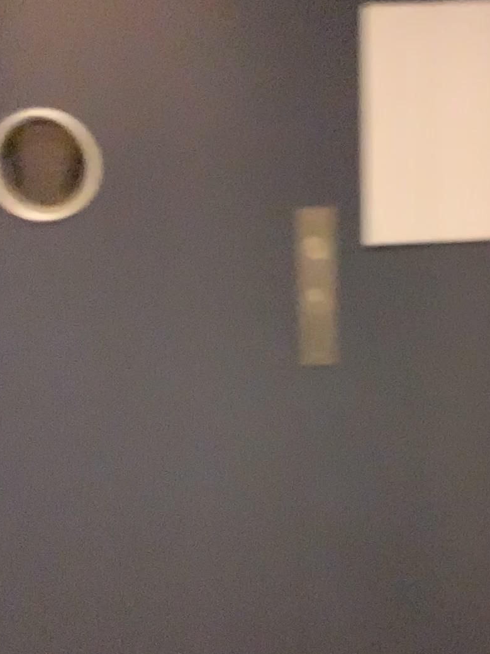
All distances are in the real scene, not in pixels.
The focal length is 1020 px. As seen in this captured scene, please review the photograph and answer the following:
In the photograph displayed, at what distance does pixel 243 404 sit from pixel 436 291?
1.42 ft

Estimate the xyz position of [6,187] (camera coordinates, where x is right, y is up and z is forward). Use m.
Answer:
(-0.42, 0.25, 1.85)

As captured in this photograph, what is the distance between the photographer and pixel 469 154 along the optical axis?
190 cm

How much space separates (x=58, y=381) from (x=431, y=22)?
3.09 feet

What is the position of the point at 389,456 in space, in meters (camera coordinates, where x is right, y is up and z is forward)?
(0.28, -0.25, 1.98)

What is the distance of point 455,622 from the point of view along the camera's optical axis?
2.07m

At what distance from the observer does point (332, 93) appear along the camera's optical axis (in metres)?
1.87

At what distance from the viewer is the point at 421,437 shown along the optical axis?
198 cm

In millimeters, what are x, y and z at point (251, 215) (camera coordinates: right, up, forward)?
(14, 204, 1895)

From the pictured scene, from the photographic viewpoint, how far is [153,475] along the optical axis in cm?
196

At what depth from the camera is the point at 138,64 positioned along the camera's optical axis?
71.5 inches

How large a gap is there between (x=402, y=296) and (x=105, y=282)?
0.57 meters

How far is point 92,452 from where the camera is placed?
76.4 inches

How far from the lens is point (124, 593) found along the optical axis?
6.56 feet

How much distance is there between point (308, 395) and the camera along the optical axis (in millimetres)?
1949
